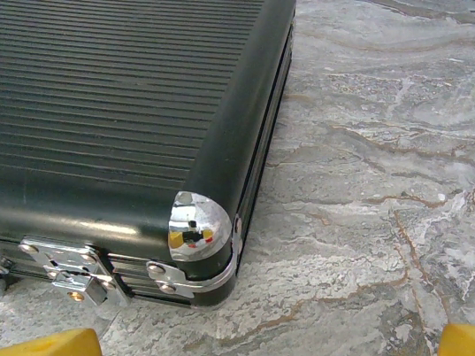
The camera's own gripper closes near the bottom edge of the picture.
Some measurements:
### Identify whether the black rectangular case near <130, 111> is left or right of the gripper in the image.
left

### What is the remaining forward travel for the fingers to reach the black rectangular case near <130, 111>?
around 6.6 cm

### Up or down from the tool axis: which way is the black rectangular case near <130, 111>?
up

